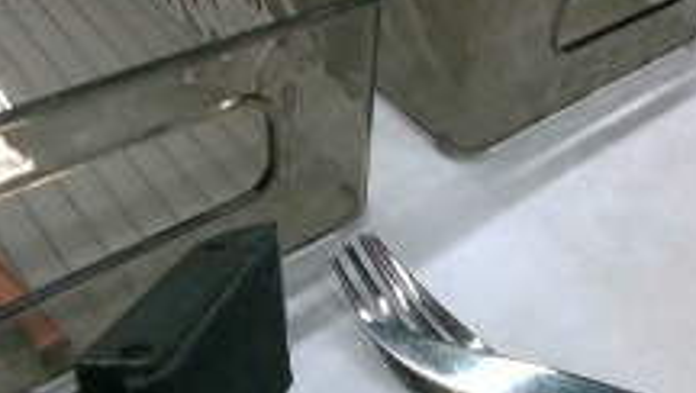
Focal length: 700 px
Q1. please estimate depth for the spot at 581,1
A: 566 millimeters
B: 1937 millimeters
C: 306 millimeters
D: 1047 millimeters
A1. C

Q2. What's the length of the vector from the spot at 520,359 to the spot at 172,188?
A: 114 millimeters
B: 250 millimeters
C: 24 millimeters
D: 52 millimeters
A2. A

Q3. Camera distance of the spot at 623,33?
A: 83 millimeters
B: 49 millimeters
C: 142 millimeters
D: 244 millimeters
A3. D

